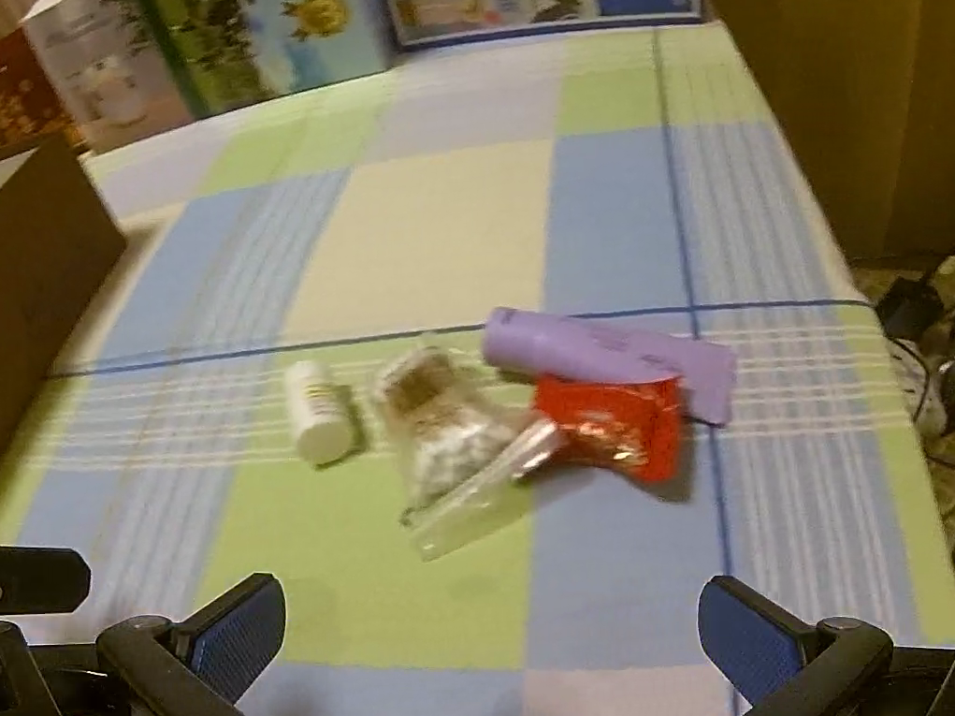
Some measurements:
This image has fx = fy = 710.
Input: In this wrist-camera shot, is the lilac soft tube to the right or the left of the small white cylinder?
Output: right
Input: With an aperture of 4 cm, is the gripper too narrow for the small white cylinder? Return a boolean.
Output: False
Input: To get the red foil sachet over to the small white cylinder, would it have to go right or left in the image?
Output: left
